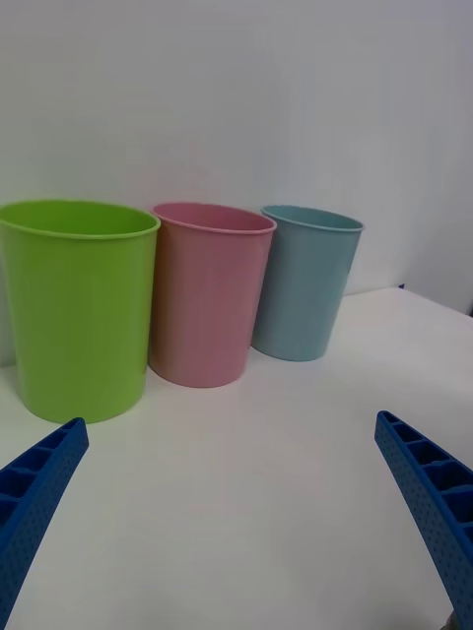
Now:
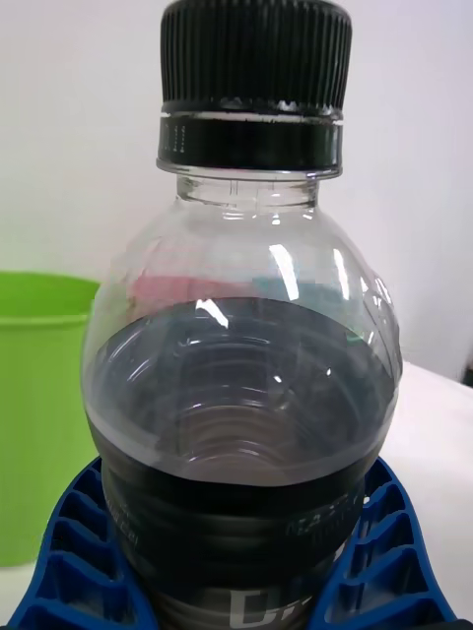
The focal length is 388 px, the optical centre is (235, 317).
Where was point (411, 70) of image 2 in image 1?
out of view
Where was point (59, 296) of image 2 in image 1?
[102, 218]
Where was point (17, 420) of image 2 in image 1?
[82, 309]
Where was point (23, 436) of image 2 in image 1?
[87, 321]
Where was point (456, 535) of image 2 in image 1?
[426, 420]
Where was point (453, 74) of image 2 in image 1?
out of view
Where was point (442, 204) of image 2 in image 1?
[459, 133]
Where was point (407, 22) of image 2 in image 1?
out of view
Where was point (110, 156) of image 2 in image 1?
[141, 90]
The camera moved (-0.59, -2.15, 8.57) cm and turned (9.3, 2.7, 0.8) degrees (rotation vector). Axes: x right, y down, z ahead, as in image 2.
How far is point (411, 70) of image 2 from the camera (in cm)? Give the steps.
Match in image 1: out of view, so can't triangulate
Depth by eye ≈ 66.5 cm
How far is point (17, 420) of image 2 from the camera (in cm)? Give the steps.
Match in image 1: (82, 309)
Lens distortion: small
With the camera's turn undone = (82, 309) rotated by (-9.3, -2.7, -0.8) degrees = (59, 375)
Shift in y = 375 - 420 = -45 px
Pixels from centre = 375 - 317 = 58 px
Depth = (focal length * move down - pixels from centre * move ahead) / shift = (388 * (-2.15) - 58 * 8.57) / (-45) = (-834.2 - 497.06) / (-45) = -1331.26 / (-45) = 29.6 cm
